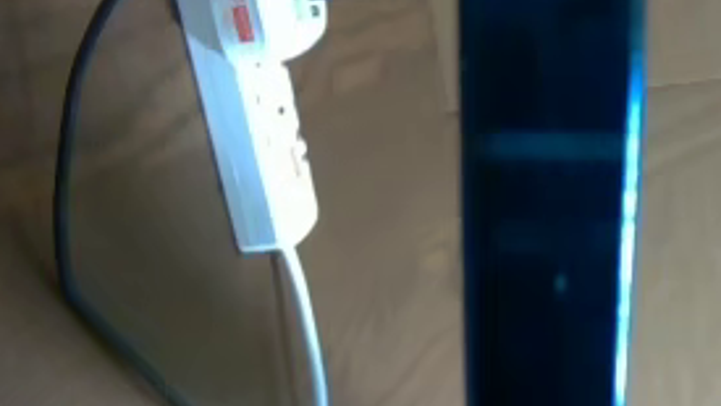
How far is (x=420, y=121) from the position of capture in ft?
2.640

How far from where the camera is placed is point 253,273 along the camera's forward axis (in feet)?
1.630

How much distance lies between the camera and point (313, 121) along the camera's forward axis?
59.0 centimetres

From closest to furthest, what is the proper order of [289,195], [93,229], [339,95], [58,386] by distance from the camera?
[58,386] → [93,229] → [289,195] → [339,95]

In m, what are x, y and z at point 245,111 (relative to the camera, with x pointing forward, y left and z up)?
(0.455, 0.055, 0.047)

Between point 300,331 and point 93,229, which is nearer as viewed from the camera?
point 93,229

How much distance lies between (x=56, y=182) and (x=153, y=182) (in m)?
0.063

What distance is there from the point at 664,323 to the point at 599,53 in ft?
2.874

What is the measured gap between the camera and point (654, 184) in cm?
82.2

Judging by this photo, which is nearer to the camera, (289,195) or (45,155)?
(45,155)

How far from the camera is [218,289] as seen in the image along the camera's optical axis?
465 millimetres

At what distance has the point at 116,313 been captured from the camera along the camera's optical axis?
39.0 centimetres

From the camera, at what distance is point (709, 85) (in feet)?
2.537

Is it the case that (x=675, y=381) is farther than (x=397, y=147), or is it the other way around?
(x=675, y=381)

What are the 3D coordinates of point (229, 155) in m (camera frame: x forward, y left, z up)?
(0.465, 0.064, 0.025)

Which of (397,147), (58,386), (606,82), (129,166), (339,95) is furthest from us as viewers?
(397,147)

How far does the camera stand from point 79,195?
377mm

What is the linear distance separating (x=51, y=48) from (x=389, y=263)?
1.217 ft

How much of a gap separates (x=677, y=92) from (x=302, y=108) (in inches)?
15.97

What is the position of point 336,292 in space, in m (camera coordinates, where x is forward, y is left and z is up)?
(0.598, 0.013, -0.060)

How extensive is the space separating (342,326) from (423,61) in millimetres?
331

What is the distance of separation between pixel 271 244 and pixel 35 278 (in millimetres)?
149

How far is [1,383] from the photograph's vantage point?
331 millimetres
